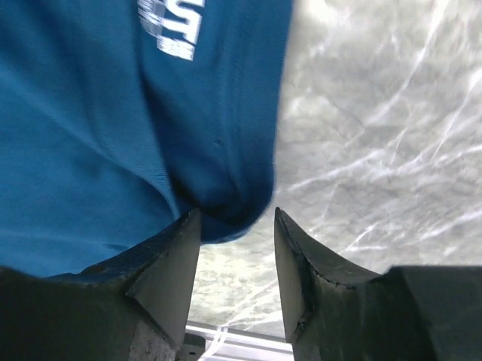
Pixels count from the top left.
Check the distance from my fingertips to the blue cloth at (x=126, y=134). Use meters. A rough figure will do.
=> 0.06
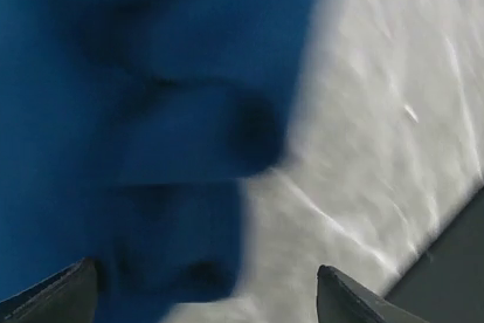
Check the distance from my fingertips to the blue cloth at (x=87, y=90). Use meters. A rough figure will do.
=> 0.12
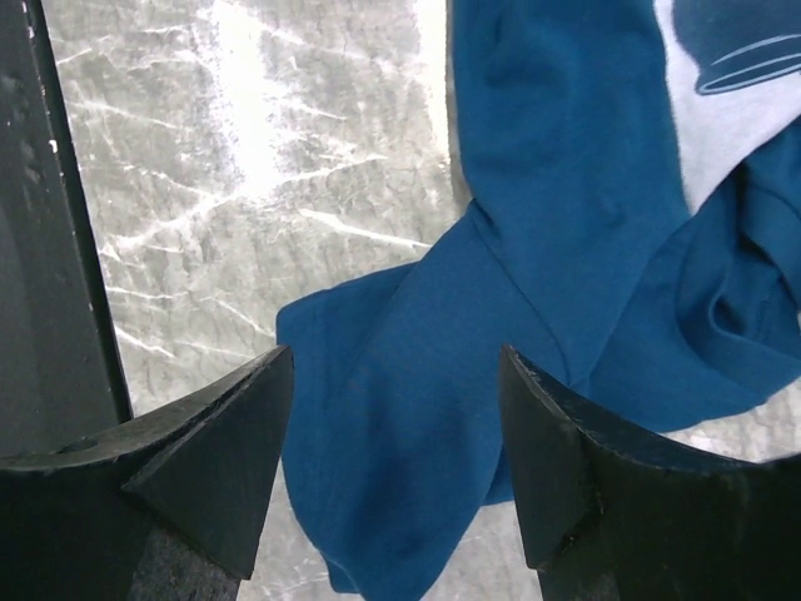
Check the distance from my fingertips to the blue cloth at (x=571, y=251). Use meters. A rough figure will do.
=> 0.12
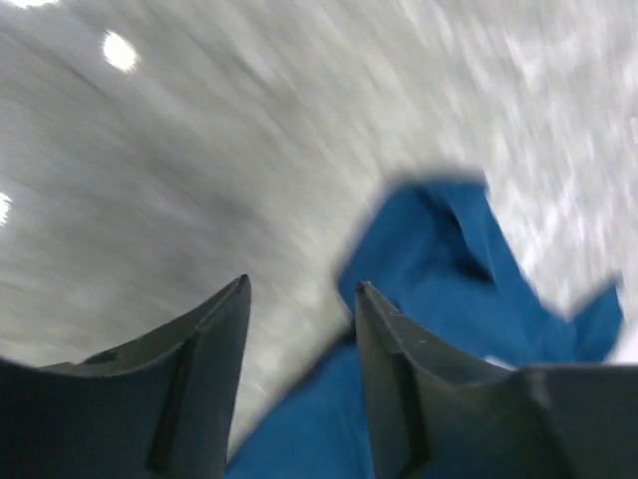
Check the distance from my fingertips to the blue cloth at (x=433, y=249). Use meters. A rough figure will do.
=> 0.17
